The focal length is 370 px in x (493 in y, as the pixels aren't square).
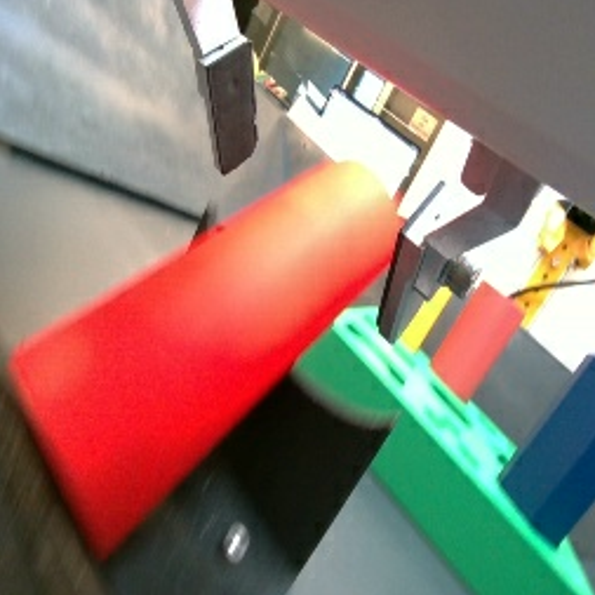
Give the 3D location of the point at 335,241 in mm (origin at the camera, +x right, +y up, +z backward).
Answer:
(14, 16, -142)

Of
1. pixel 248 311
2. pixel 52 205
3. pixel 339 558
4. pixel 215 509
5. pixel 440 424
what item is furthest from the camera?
pixel 440 424

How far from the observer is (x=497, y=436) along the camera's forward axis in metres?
0.42

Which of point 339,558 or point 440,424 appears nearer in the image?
point 339,558

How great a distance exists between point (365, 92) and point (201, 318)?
396.4cm

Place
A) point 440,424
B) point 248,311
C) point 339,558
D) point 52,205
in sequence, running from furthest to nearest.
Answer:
point 440,424, point 52,205, point 339,558, point 248,311

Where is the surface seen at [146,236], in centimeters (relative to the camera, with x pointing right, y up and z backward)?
(-13.0, 4.0, -31.4)

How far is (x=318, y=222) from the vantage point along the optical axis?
5.54 inches

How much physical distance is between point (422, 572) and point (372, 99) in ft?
12.75

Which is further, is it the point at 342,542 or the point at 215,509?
the point at 342,542

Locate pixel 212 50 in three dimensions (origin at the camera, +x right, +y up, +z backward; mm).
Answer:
(-36, 78, -152)

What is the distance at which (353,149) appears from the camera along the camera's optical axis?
2.23 metres

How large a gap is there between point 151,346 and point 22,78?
0.27 meters

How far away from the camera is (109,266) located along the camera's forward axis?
242 millimetres

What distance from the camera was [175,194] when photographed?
15.62 inches

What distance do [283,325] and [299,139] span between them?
592 millimetres

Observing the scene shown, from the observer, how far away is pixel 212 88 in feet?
0.51

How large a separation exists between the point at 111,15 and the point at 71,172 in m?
0.14

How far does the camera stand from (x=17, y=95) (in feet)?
0.86

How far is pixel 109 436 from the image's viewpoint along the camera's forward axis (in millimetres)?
88

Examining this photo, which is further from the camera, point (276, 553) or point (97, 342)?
point (276, 553)

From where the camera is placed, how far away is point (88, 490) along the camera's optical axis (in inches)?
3.35

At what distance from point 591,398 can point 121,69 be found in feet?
1.45
